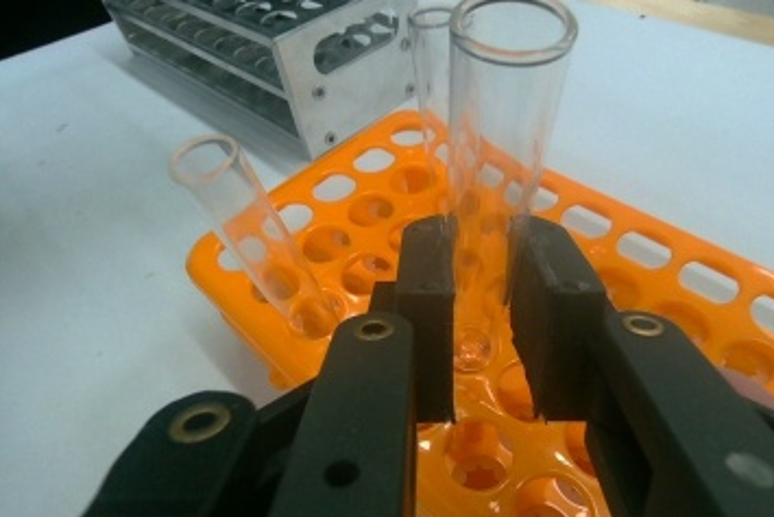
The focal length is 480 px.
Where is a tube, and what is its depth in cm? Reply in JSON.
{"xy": [210, 169], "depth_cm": 10.0}
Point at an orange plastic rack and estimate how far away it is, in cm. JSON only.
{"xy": [506, 472], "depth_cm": 12.0}
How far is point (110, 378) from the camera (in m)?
0.198
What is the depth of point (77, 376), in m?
0.200
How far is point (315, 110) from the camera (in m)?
0.267
